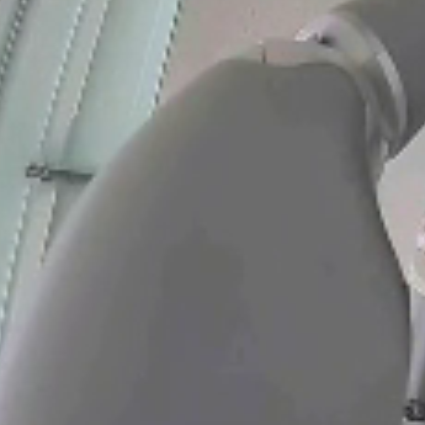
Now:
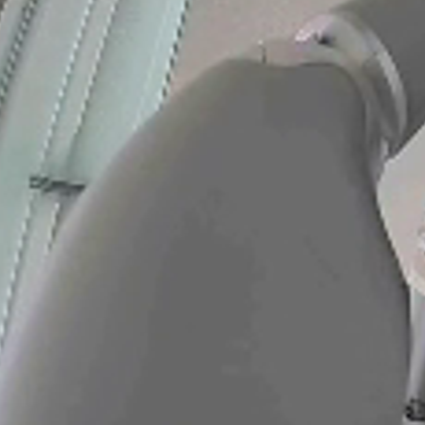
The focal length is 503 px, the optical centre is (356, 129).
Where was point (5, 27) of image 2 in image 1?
[1, 17]
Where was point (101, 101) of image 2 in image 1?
[98, 88]
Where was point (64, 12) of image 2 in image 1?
[60, 1]
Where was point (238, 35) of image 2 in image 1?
[235, 18]
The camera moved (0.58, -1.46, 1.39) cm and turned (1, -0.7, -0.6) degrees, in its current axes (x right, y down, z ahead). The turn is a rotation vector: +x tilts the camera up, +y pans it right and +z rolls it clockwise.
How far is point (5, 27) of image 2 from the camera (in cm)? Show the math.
In image 1: (1, 17)
Lens distortion: too large to triangulate
Depth by eye: about 129.5 cm
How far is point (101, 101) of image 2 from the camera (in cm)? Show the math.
In image 1: (98, 88)
Lens distortion: too large to triangulate
Depth by eye: about 146.9 cm
